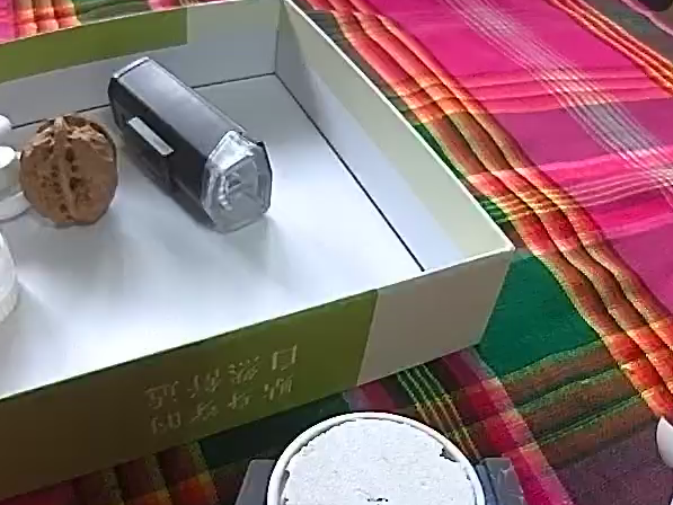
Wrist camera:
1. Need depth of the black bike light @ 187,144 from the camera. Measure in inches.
7.3 inches
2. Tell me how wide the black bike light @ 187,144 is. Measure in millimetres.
27 millimetres
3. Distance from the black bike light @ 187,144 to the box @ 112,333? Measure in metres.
0.056 metres
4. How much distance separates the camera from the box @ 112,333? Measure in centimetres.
16.9 centimetres
